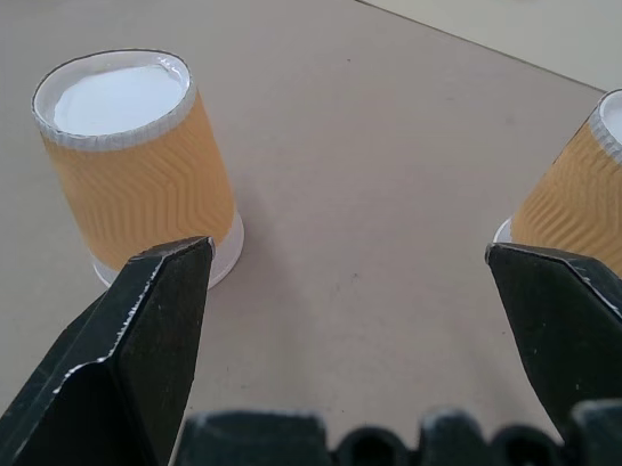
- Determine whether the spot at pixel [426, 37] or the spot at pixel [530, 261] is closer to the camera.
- the spot at pixel [530, 261]
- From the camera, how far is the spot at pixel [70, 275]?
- 20.4 cm
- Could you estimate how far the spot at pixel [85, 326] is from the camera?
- 6.2 cm
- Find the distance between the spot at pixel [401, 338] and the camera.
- 18.9 cm
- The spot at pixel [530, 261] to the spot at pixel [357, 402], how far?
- 10.8 cm
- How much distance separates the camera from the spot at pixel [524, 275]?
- 8.8 cm
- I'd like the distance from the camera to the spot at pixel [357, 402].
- 17.2 cm
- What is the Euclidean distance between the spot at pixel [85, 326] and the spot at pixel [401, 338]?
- 14.8 cm
